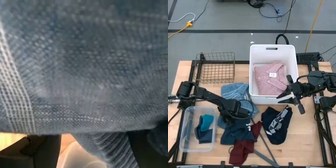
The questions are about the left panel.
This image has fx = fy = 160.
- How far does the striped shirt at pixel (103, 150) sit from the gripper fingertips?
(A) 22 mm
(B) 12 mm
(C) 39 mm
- A
